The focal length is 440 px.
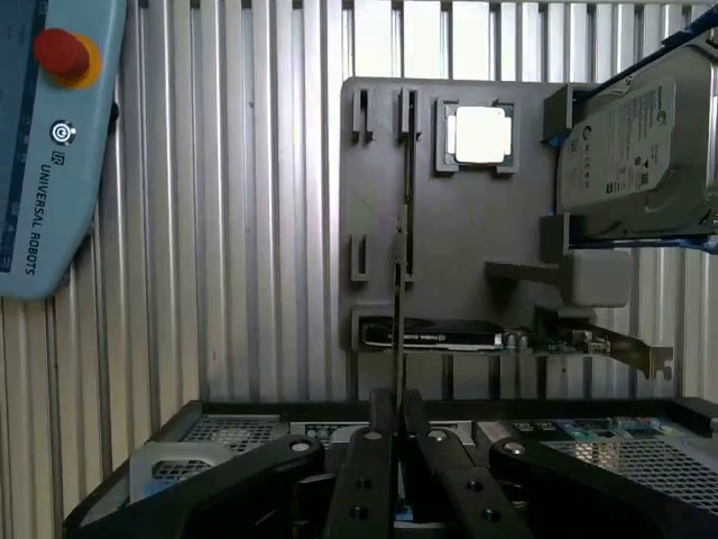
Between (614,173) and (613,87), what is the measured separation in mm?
56

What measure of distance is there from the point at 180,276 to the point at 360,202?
0.503 ft

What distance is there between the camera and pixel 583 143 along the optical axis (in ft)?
1.00

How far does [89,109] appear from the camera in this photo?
0.986ft

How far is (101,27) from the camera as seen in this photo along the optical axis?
298 millimetres

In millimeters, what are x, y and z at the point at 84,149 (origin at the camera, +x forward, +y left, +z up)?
(302, 189, 86)

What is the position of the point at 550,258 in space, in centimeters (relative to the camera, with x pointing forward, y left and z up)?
(33.3, -14.5, 1.2)

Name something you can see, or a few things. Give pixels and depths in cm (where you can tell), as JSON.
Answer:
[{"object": "ram", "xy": [398, 304]}, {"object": "grey fixture tray", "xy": [460, 236], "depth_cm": 34.6}, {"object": "processor chip", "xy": [484, 135], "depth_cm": 33.1}, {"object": "teach pendant", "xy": [56, 146], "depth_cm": 30.0}]

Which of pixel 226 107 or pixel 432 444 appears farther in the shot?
pixel 226 107

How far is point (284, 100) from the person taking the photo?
346mm

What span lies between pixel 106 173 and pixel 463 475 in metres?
0.36

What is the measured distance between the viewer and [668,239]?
23.2 centimetres

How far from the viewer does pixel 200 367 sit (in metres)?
0.35

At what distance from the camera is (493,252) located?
0.35m

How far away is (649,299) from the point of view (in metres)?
0.36

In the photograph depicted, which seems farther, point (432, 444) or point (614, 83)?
point (614, 83)

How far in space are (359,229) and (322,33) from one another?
15.8cm
